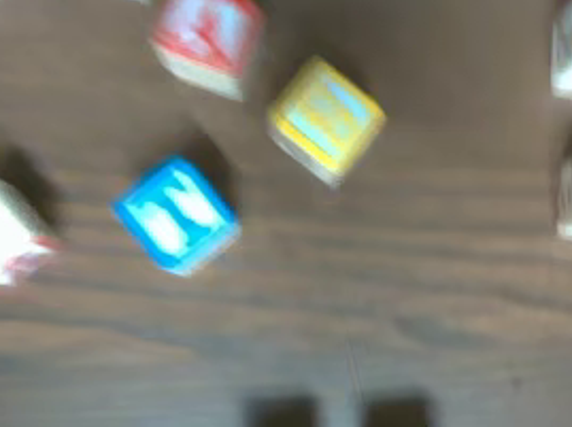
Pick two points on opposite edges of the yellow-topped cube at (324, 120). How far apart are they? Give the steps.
True size ≈ 3.3 cm
Opposite edges: (296, 156), (353, 85)
Size in pixels = √((353 − 296)² + (156 − 85)²) = 91 px
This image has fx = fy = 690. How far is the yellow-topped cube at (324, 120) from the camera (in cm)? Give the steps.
Distance = focal length × true size / size in pixels = 690 × 3.3 / 91 = 25.0 cm
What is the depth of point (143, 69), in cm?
27.5
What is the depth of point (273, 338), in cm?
27.3
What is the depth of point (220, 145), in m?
0.28
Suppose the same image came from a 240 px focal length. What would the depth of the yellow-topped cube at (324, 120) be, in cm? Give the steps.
Distance = focal length × true size / size in pixels = 240 × 3.3 / 91 = 8.7 cm
